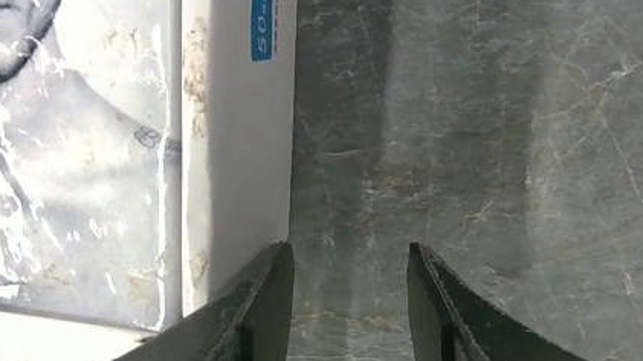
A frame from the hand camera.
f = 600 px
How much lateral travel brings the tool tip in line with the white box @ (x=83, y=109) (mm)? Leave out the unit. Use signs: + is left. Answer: 47
